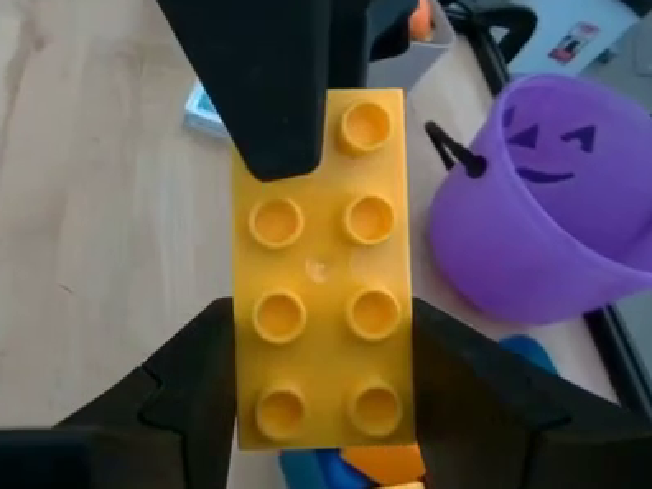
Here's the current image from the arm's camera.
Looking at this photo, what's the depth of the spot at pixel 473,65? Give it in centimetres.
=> Roughly 66.5 cm
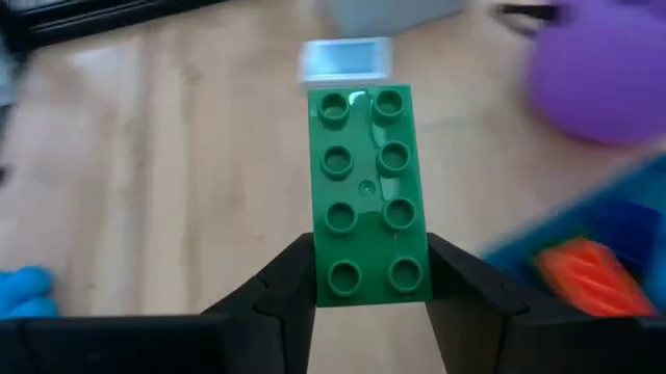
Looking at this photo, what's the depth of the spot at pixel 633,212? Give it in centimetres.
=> Roughly 24.1 cm
